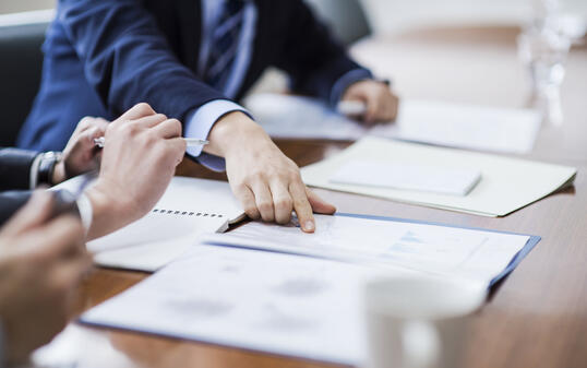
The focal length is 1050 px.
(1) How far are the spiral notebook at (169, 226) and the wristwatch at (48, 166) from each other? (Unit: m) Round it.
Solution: Best guess: 0.19 m.
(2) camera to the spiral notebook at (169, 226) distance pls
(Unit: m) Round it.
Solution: Its depth is about 1.05 m.
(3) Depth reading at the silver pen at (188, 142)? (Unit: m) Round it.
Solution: Somewhere near 1.15 m.
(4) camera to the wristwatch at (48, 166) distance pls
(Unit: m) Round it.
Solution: 1.15 m, roughly.
